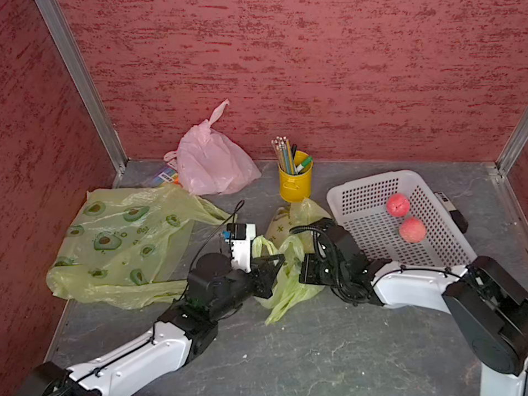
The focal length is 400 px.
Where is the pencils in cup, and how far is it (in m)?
(293, 161), 1.101 m
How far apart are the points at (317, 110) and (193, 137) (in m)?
0.348
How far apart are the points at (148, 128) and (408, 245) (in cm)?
80.1
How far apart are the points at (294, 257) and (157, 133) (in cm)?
60.2
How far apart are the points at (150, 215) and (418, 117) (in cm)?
78.1
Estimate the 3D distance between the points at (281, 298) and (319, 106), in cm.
53.5
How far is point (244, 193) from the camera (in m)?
1.159
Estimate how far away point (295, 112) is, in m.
1.117
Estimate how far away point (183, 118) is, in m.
1.143
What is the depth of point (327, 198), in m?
1.016
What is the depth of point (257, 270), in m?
0.726
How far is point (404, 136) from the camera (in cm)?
117.9
